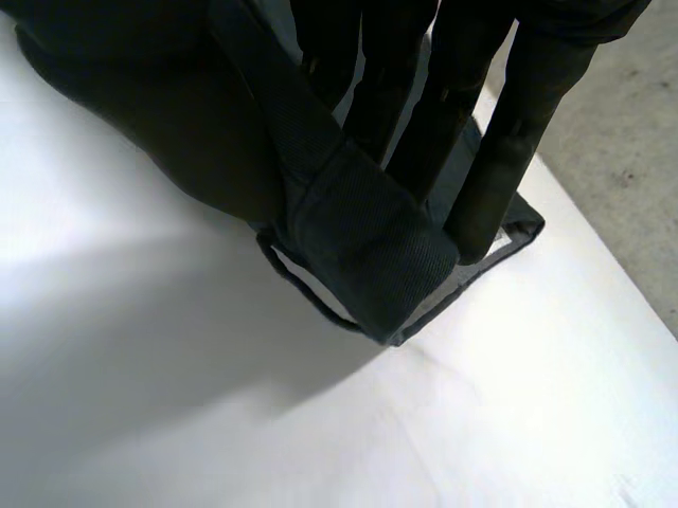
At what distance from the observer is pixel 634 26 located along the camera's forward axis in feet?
1.745

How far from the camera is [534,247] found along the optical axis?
45.9 cm

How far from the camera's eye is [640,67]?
534mm

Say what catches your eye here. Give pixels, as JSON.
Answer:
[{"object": "waistband", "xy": [360, 243]}]

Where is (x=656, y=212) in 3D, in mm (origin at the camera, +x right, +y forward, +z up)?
(429, 553, 51)

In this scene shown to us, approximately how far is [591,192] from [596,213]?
0.104 feet

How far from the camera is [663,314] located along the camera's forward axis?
1.864 feet

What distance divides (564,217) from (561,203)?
0.104 feet

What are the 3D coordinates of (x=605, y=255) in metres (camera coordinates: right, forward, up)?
(0.374, 0.573, -0.007)

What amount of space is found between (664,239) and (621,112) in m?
0.180

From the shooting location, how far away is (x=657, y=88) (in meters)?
0.527

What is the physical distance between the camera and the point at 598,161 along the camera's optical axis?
585mm

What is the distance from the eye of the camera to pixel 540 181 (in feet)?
1.903

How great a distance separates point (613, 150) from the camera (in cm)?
57.1

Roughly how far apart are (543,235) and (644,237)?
0.630 ft
